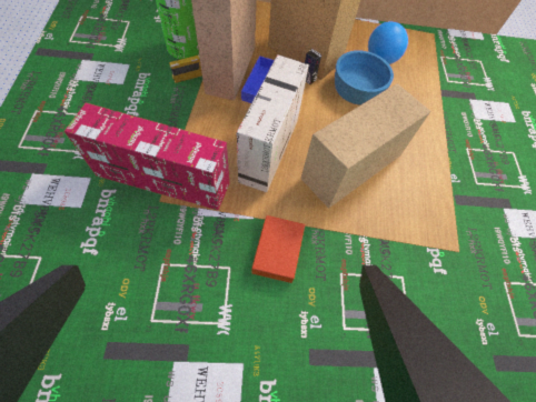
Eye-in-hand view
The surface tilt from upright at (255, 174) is 0 deg.
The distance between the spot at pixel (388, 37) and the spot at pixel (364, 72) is 0.064m.
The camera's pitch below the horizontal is 61 deg.
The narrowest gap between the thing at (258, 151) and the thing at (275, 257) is 0.044m.
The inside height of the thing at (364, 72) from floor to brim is 0.028m.
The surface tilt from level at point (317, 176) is 90 deg.
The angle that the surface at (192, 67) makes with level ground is 89 deg.
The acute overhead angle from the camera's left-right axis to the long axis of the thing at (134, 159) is 16 deg.
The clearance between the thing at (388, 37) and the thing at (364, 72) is 0.008m.
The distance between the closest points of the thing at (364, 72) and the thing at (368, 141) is 0.048m.
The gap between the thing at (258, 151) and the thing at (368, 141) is 0.036m.
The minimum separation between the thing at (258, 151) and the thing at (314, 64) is 0.084m.
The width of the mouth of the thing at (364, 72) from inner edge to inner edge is 0.085m.
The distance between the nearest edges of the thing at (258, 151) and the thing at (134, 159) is 0.012m.
